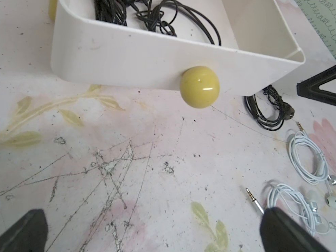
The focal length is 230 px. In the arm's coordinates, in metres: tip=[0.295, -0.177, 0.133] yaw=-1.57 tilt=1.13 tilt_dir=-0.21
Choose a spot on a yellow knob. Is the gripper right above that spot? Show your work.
Yellow knob: pixel (199, 86)
Spot straight below the gripper: (96, 242)
Offset right in the picture ~ 0.036 m
Offset up in the picture ~ 0.080 m
Picture right, in the arm's axes = (cos(yaw), sin(yaw)) = (cos(-1.57), sin(-1.57)) = (0.001, -1.000)
Picture up, in the arm's axes = (-sin(yaw), cos(yaw)) = (1.000, 0.001)
Move = offset right * picture right + offset up * picture up = 0.036 * (0.001, -1.000) + 0.080 * (1.000, 0.001) = (0.080, -0.036) m
Goal = tip + move = (0.295, -0.177) + (0.080, -0.036) = (0.375, -0.213) m
Distance to move = sqrt(0.080**2 + (-0.036)**2) = 0.088 m
Lined up (within 0.02 m)? 0.088 >= 0.02, so no
